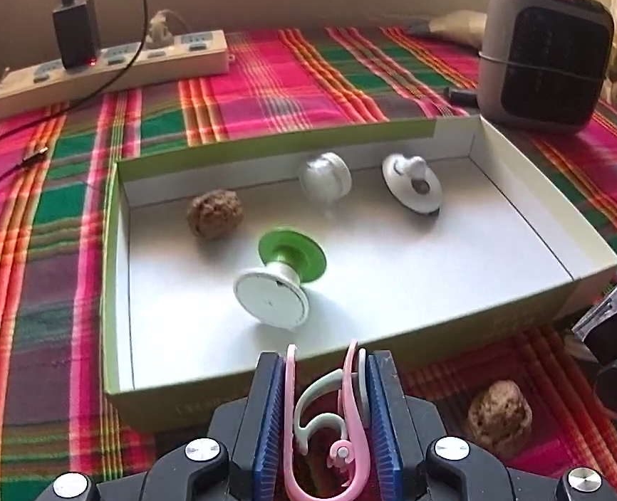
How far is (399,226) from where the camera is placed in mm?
246

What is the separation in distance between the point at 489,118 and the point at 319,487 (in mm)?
324

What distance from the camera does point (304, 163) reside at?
247 millimetres

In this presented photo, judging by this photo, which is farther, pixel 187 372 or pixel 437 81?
pixel 437 81

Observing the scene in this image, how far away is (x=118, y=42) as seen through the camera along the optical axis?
49.7 cm

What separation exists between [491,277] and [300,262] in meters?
0.105

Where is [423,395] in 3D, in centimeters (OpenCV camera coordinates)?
(4.9, 6.2, 17.5)

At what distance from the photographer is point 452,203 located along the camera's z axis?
263 millimetres

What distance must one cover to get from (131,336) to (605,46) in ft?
1.312

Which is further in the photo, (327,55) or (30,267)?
(327,55)

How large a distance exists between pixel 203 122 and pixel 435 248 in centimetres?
20.5

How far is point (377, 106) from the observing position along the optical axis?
355 mm

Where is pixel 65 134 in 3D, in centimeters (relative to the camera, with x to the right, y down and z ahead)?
(-20.9, -10.0, 32.6)

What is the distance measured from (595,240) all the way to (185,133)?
0.285 meters

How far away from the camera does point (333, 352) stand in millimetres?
148

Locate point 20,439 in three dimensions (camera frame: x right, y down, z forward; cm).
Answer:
(-12.7, 8.2, 14.9)

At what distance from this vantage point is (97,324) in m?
0.194

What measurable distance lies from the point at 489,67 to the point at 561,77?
0.208ft

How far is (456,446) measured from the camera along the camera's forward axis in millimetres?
77

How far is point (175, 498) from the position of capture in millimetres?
65

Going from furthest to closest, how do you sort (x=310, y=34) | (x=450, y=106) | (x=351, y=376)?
(x=310, y=34) > (x=450, y=106) > (x=351, y=376)

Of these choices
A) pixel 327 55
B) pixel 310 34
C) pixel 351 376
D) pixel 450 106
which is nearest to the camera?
pixel 351 376

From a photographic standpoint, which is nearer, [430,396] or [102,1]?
[430,396]
